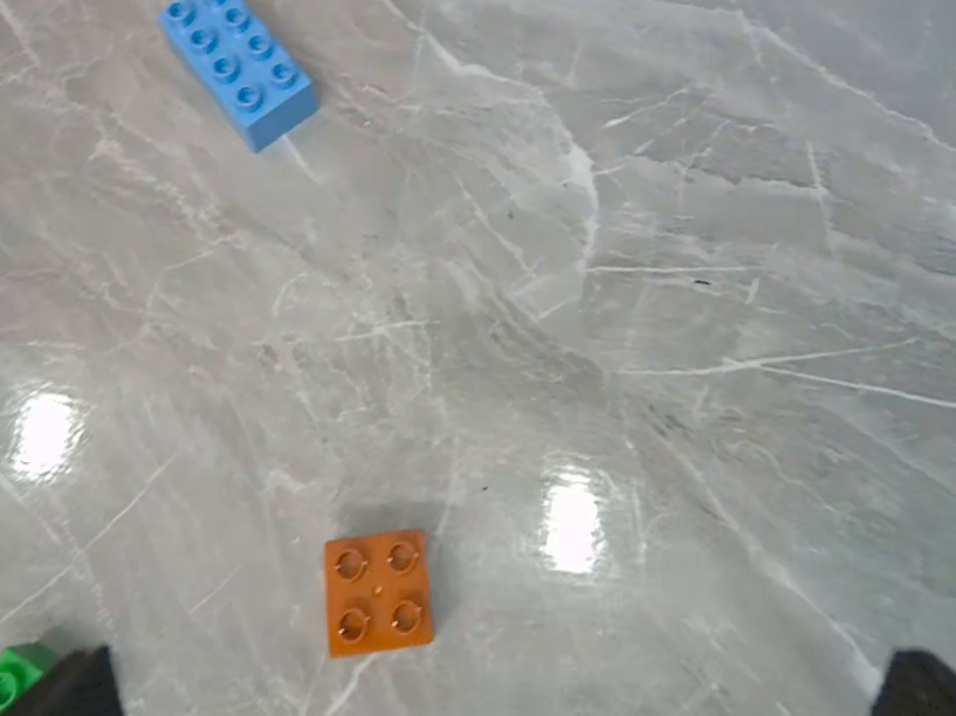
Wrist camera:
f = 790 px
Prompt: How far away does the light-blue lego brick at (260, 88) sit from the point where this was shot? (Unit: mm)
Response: About 310 millimetres.

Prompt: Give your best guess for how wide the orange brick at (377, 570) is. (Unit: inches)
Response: About 1.3 inches.

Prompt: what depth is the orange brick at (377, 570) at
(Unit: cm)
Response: About 24.9 centimetres.

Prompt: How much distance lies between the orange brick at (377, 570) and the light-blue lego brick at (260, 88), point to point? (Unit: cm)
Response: About 17.4 centimetres.

